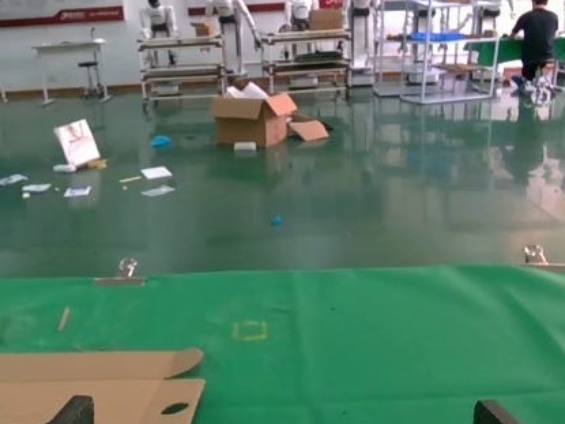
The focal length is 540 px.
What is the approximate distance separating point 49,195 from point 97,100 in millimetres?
3647

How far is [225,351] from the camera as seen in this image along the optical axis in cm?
60.1

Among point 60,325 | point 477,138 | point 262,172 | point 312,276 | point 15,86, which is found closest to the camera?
point 60,325

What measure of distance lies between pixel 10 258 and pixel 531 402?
2.566 meters

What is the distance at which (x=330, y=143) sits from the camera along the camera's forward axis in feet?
14.738

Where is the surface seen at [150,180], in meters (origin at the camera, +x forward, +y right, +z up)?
(3.636, -0.913, 0.217)

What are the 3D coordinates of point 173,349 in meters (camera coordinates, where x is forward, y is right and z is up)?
(0.603, -0.123, -0.154)

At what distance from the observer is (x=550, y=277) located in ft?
2.409

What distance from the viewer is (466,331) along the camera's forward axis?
624 mm

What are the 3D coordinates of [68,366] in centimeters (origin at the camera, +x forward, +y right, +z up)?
(57.2, -23.1, -16.6)

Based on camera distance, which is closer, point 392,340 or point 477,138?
point 392,340

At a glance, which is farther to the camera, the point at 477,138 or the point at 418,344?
the point at 477,138

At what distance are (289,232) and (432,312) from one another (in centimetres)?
217.0

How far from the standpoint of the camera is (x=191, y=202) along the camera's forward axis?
10.620 feet

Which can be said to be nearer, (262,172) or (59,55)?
(262,172)

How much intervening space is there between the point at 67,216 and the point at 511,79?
552.7cm

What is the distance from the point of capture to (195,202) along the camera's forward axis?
3236 mm

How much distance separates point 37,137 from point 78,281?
4686 mm

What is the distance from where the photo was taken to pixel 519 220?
2.974 m

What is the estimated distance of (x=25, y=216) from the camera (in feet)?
10.057

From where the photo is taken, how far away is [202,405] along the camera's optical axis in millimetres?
518

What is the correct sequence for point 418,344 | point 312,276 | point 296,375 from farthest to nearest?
1. point 312,276
2. point 418,344
3. point 296,375

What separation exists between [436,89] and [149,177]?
4071 millimetres
